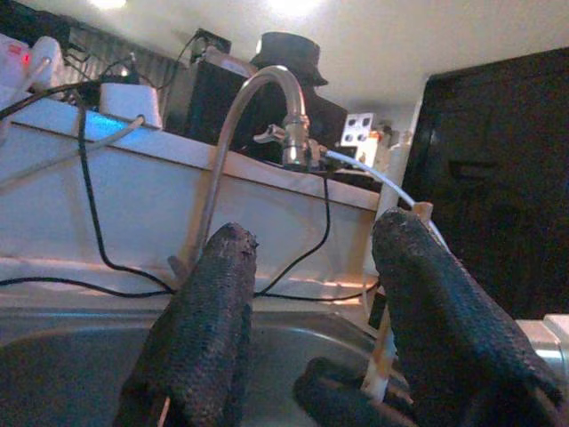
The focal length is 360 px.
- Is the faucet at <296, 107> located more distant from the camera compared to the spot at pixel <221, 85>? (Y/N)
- N
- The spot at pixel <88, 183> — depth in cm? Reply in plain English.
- The camera is separated from the spot at pixel <88, 183> by 40.4 centimeters.
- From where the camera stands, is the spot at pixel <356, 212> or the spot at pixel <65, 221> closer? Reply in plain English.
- Of the two, the spot at pixel <356, 212> and the spot at pixel <65, 221>, the one nearest the camera is the spot at pixel <65, 221>.
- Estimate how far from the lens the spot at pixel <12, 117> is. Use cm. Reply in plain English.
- In this image, the depth of the spot at pixel <12, 117> is roughly 38.0 centimeters.
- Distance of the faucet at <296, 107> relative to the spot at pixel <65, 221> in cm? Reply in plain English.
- A straight line from the spot at pixel <65, 221> to the faucet at <296, 107> would be 31.7 centimeters long.
